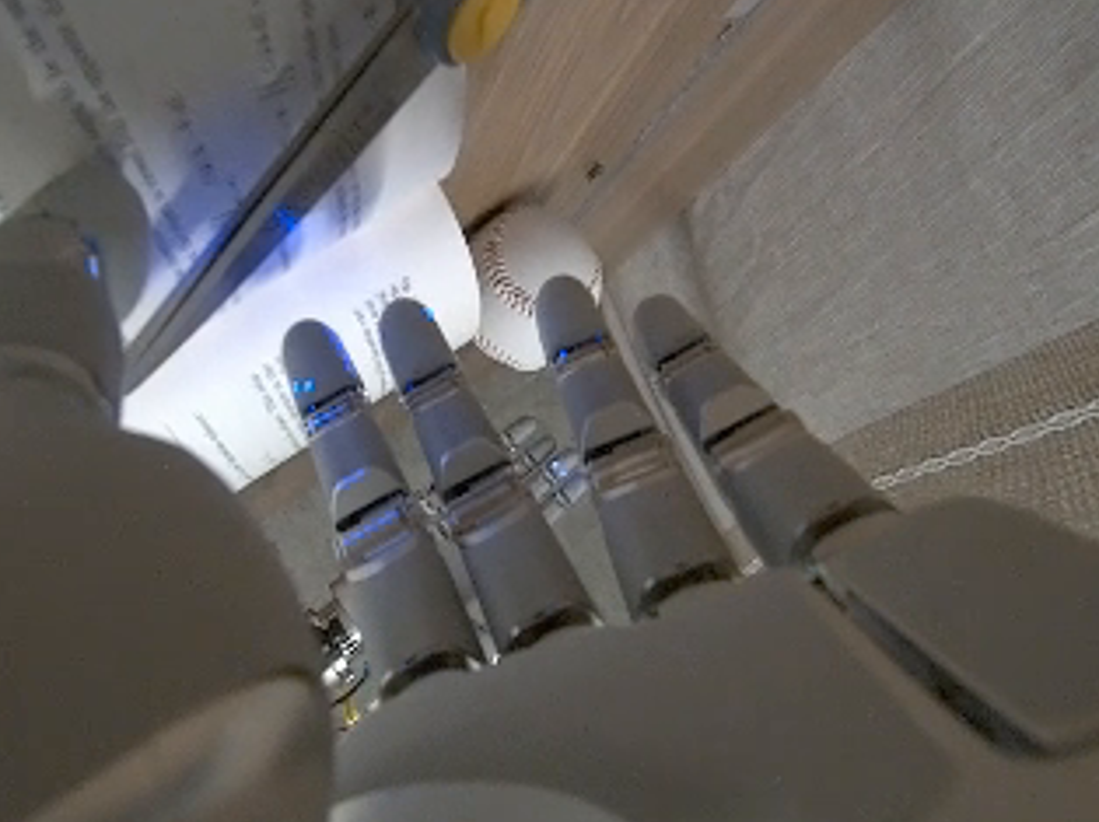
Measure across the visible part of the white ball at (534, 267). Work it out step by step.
Real size ≈ 7.1 cm
Opposite edges: (472, 342), (571, 224)
Size in pixels = √((571 - 472)² + (342 - 224)²) = 154 px
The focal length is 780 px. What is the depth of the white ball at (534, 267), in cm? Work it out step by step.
Distance from the camera = focal length × real size / size in pixels = 780 × 7.1 / 154 = 36.0 cm
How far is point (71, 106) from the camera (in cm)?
12.0
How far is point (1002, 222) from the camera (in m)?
0.552
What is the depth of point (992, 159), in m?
0.539
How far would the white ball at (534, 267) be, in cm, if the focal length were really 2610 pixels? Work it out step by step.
Distance from the camera = focal length × real size / size in pixels = 2610 × 7.1 / 154 = 120.3 cm
